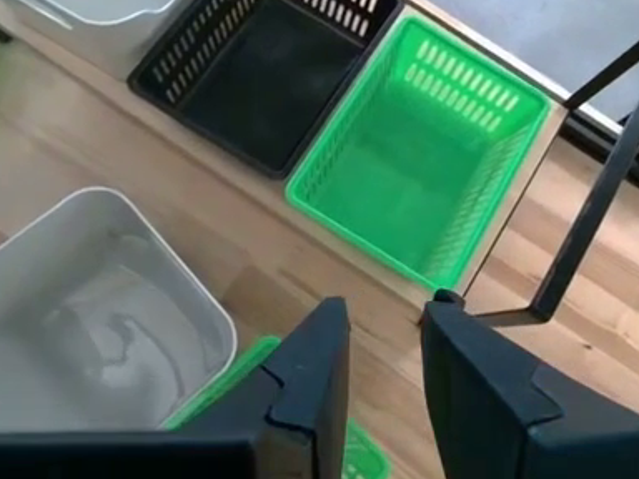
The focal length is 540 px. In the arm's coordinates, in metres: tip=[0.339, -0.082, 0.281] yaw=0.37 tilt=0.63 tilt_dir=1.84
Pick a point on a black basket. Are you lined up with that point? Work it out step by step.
Black basket: at (248, 69)
Going straight down, the gripper lands at: (319, 360)
Error right in the image ~ -0.060 m
Error up in the image ~ 0.231 m
Image right, in the arm's axes = (cos(yaw), sin(yaw)) = (cos(0.37), sin(0.37)) = (0.932, 0.362)
Image up, in the arm's axes = (-sin(yaw), cos(yaw)) = (-0.362, 0.932)
Move = error right * image right + error up * image up = -0.060 * (0.932, 0.362) + 0.231 * (-0.362, 0.932) = (-0.140, 0.194) m
New position = tip + move = (0.339, -0.082) + (-0.140, 0.194) = (0.199, 0.112) m
Length of the move = sqrt((-0.140)**2 + 0.194**2) = 0.239 m
Lined up (within 0.02 m)? 0.239 >= 0.02, so no
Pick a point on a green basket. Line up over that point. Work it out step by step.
Green basket: at (406, 172)
Going straight down, the gripper lands at: (319, 360)
Error right in the image ~ 0.062 m
Error up in the image ~ 0.136 m
Image right, in the arm's axes = (cos(yaw), sin(yaw)) = (cos(0.37), sin(0.37)) = (0.932, 0.362)
Image up, in the arm's axes = (-sin(yaw), cos(yaw)) = (-0.362, 0.932)
Move = error right * image right + error up * image up = 0.062 * (0.932, 0.362) + 0.136 * (-0.362, 0.932) = (0.009, 0.149) m
New position = tip + move = (0.339, -0.082) + (0.009, 0.149) = (0.348, 0.067) m
Length of the move = sqrt(0.009**2 + 0.149**2) = 0.149 m
Lined up before the move (within 0.02 m)? 0.149 >= 0.02, so no
